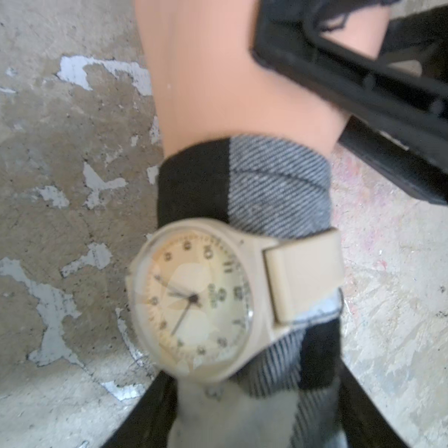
Operator: The checked sleeve at (270, 182) closer than 10 centimetres to the fingertips? Write 1 for yes and 0 for no.
Robot: 1
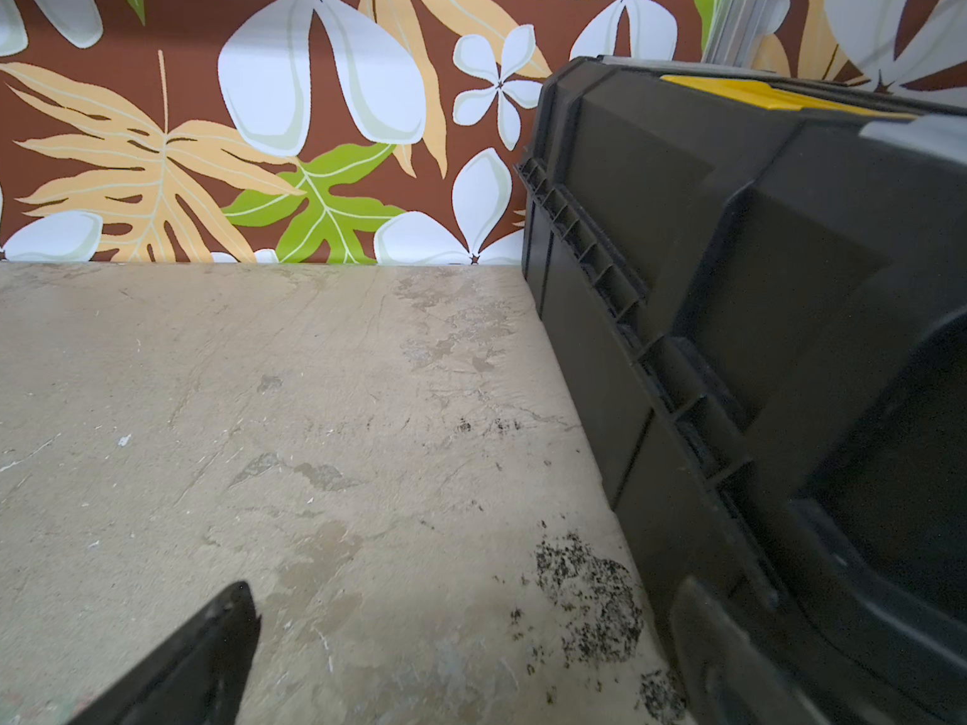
Operator: The black toolbox at (777, 260) closer than 9 centimetres to the fingertips? Write 1 for yes and 0 for no.
Robot: 0
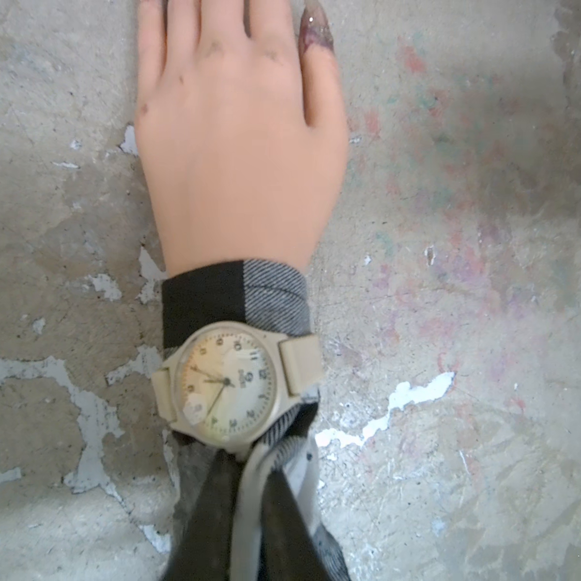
Operator: The watch at (224, 385) closer than 1 centimetre to the fingertips? Write 1 for yes and 0 for no.
Robot: 0
